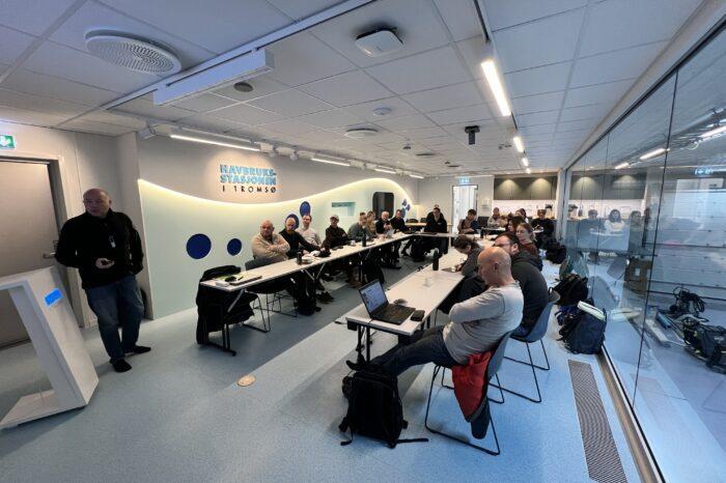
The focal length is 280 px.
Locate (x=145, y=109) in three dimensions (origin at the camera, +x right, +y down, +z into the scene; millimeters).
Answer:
(-2451, -1492, 3189)

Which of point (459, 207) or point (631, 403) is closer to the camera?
point (631, 403)

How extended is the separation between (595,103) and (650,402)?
3.13 m

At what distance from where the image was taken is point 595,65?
2.29 m

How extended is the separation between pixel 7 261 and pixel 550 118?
7253 mm

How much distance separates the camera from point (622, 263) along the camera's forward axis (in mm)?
4961

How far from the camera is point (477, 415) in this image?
5.98ft

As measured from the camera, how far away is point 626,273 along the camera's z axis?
4.52 meters

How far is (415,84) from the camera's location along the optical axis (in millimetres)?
2594

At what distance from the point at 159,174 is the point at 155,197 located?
0.35 m

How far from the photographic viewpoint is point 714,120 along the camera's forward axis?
2.56 m

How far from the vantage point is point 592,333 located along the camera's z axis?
323cm

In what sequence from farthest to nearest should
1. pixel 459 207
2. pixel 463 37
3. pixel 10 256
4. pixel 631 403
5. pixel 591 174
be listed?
pixel 459 207 > pixel 591 174 > pixel 10 256 > pixel 631 403 > pixel 463 37

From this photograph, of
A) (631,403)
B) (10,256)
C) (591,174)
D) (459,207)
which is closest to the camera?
(631,403)

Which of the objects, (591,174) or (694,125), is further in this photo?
(591,174)

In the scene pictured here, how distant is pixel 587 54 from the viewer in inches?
82.0

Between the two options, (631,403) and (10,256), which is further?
(10,256)

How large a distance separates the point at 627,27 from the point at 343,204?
7089 mm

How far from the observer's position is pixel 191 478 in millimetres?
1828

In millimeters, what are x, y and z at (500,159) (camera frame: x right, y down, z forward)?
(3640, -2184, 7488)

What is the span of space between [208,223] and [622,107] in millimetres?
6009

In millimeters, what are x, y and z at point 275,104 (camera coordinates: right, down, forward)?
(-962, -1508, 3104)

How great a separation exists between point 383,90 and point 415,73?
0.45 meters
